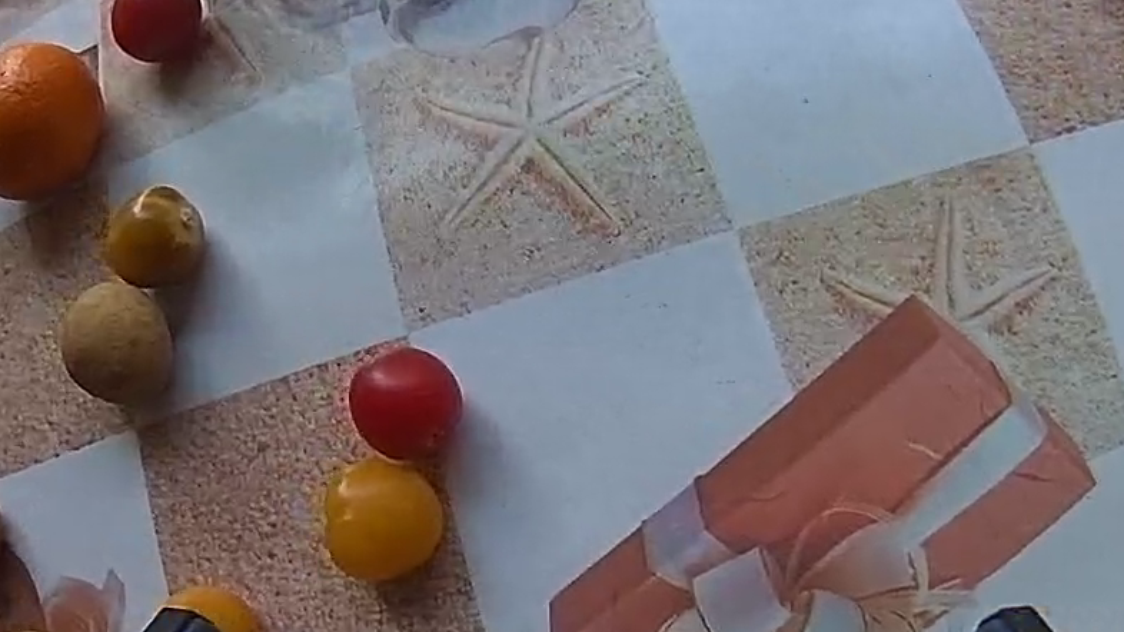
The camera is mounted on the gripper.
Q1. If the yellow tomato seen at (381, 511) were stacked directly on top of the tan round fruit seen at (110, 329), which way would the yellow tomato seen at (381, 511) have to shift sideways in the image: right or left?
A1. Left

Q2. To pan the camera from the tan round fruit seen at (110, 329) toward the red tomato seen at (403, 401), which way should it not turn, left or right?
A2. Left

